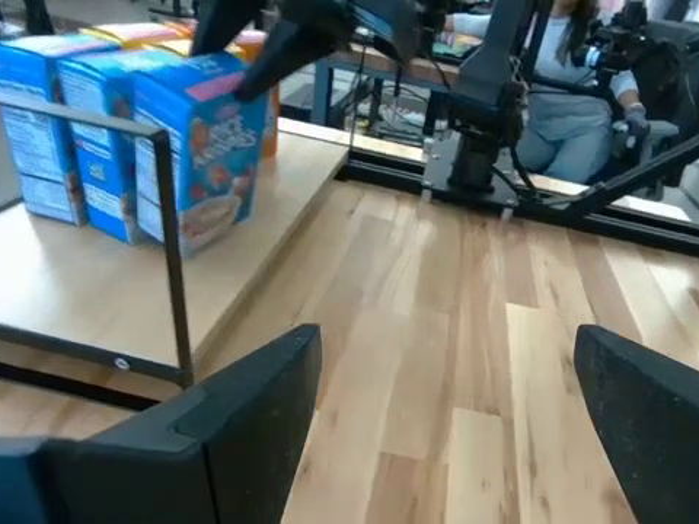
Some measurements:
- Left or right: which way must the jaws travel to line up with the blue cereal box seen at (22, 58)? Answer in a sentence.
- From the hand's current position, the blue cereal box seen at (22, 58) is to the left.
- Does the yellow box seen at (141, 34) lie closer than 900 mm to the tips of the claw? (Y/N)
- Y
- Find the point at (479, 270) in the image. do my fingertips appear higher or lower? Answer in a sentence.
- In the image, the fingertips appear lower than the point at (479, 270).
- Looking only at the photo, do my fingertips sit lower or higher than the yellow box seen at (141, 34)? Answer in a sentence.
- In the photo, the fingertips appear lower than the yellow box seen at (141, 34).
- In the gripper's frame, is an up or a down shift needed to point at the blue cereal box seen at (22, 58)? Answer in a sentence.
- To aim directly at the blue cereal box seen at (22, 58), the end effector must shift, in its own frame, up.
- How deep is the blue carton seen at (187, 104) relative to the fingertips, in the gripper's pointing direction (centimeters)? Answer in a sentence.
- For the fingertips to be even with the blue carton seen at (187, 104), the arm must advance 20.5 cm.
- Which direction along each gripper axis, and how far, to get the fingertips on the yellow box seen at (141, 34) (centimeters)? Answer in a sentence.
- The fingertips will meet the yellow box seen at (141, 34) after a gripper-frame move of 22.9 cm left, 10.3 cm up and 32.1 cm forward.
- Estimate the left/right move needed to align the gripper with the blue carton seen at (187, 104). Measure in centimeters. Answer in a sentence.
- The lateral move that lines the hand up with the blue carton seen at (187, 104) is 14.8 cm left.
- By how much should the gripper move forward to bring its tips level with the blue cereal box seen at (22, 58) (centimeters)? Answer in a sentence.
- For the fingertips to be even with the blue cereal box seen at (22, 58), the arm must advance 22.0 cm.
